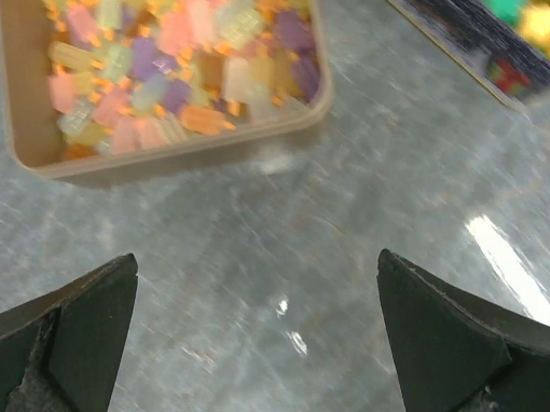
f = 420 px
**Question:** Compute the depth of the brown box at pixel x=11, y=111 in camera coordinates. In cm, please. Leave out the unit.
**Answer:** 24.4

**Question:** Distance from camera to the point at x=157, y=220: does it exceed 40 cm?
**Answer:** no

**Question:** Would you say the point at x=324, y=9 sits under 10 cm away from the camera?
**Answer:** no

**Question:** Does the point at x=484, y=280 lie beyond 10 cm of the camera?
**Answer:** yes

